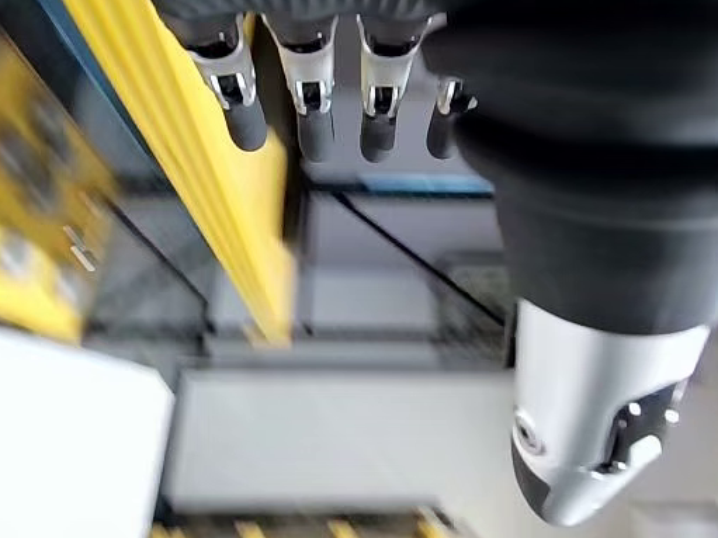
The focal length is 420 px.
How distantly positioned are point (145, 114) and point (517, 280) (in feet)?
0.879

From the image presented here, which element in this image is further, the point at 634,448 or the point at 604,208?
the point at 634,448

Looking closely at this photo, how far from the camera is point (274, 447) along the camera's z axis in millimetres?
1959

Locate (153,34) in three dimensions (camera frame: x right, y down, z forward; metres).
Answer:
(-0.111, -0.128, 0.229)

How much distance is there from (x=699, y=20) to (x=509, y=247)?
2.44 inches

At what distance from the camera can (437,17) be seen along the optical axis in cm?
13.6

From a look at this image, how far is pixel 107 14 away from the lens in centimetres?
21.6

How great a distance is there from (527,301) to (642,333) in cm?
2.8

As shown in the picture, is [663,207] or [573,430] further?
[573,430]

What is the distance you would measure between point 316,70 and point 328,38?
1.5 centimetres

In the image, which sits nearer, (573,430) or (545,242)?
(545,242)

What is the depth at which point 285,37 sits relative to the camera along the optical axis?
0.412ft

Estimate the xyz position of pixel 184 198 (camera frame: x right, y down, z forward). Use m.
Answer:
(-0.150, -0.061, 0.368)

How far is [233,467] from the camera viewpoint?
190.1 centimetres

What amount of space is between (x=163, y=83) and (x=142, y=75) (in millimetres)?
12

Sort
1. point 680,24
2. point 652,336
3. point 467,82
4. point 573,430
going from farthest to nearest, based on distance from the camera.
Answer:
point 573,430 > point 652,336 > point 467,82 > point 680,24

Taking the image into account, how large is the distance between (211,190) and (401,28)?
27.3cm

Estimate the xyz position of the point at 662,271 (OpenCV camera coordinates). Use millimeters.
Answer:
(56, 0, 76)

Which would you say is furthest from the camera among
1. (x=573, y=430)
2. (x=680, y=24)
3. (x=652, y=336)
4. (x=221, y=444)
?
(x=221, y=444)

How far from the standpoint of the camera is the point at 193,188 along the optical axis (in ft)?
1.174

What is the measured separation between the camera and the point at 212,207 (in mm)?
389

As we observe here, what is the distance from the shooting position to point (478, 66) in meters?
0.062

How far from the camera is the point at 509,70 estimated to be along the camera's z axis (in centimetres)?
5.9
